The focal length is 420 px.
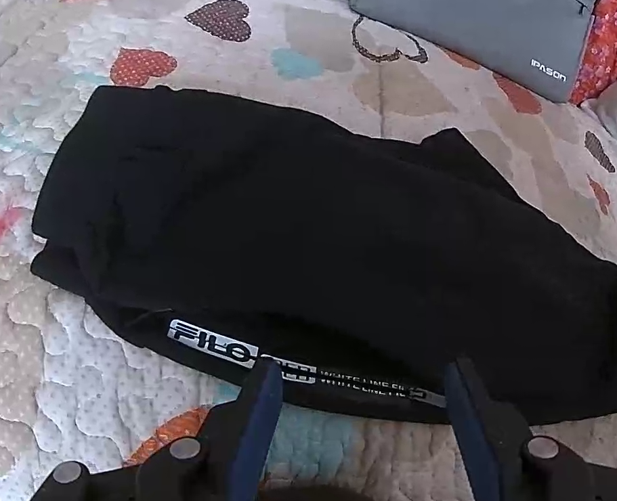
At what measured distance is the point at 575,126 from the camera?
52.6cm

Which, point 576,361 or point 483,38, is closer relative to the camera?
point 576,361

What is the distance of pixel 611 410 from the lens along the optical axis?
0.809ft

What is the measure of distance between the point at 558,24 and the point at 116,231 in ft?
2.131

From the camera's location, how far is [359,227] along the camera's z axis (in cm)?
24.8

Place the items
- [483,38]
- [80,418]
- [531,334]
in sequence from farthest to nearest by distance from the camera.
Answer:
[483,38]
[531,334]
[80,418]

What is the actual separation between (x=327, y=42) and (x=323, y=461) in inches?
15.78

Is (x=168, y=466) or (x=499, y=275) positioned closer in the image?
(x=168, y=466)

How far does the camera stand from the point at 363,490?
0.203 meters

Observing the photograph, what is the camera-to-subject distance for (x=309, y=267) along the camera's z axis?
0.747 feet

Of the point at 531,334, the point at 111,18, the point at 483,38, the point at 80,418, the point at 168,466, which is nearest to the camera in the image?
the point at 168,466

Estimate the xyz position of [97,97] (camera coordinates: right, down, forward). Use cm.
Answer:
(-12.7, -8.9, 21.2)

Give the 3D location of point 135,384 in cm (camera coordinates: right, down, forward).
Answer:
(-8.6, 6.4, 18.4)

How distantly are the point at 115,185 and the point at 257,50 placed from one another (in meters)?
0.243

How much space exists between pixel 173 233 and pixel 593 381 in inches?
12.12

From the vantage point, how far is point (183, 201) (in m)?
0.211

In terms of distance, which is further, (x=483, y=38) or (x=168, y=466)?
(x=483, y=38)

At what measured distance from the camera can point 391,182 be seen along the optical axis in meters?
0.267

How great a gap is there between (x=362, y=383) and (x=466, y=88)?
1.287 feet

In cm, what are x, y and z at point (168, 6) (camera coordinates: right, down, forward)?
(-15.4, -25.3, 36.6)

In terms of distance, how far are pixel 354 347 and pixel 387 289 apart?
0.041m

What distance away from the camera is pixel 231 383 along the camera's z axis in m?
0.195

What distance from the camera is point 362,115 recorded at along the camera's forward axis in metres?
0.355
